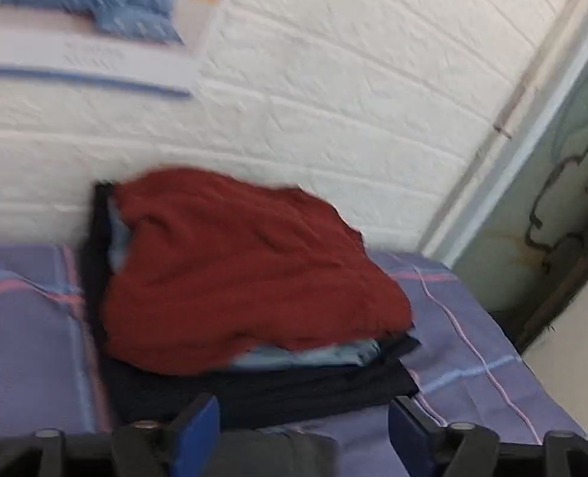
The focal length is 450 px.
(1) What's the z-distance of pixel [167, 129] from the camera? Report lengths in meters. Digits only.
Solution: 0.411
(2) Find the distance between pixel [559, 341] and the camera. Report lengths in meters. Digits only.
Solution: 1.052
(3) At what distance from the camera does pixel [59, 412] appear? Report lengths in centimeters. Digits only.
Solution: 25.1
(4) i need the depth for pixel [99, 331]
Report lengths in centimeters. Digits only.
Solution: 30.0
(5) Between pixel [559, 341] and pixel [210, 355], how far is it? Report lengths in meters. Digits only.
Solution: 1.116
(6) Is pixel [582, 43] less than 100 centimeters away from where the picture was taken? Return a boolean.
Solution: True
